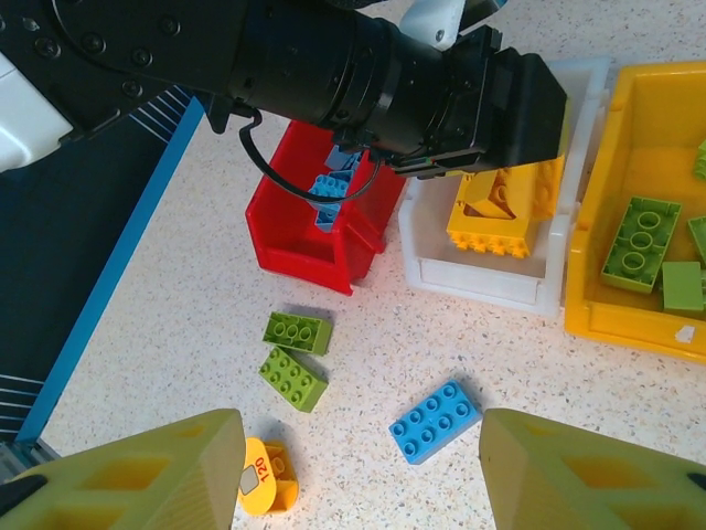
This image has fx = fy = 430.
In a left-right flipped copy of this picture, which side would the narrow green brick located at column 645, row 231 be on relative to the blue brick located at column 447, row 413, right or left? -> Left
If this photo were printed on thin paper and held up to a light, would the blue brick located at column 447, row 413 look to the left or right of the narrow green brick located at column 645, row 231 when seen from the front? -> Left
